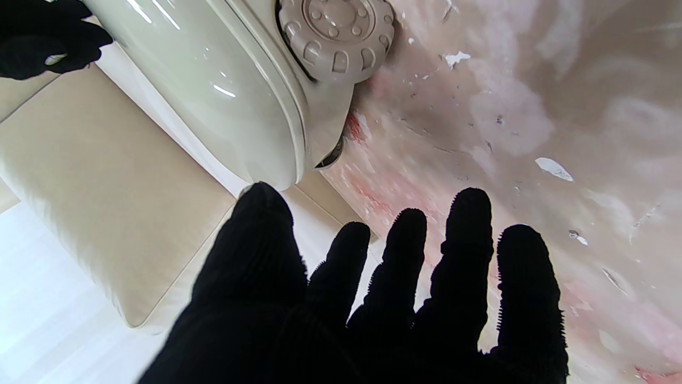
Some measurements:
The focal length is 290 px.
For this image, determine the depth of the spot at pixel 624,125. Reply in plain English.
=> 104 millimetres or so.
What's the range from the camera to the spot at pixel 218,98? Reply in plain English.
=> Depth: 154 millimetres.
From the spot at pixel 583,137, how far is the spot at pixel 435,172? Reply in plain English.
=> They're about 104 millimetres apart.
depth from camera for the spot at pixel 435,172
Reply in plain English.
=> Roughly 217 millimetres from the viewpoint.
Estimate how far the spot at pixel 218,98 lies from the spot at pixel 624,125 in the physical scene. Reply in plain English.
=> They're about 178 millimetres apart.
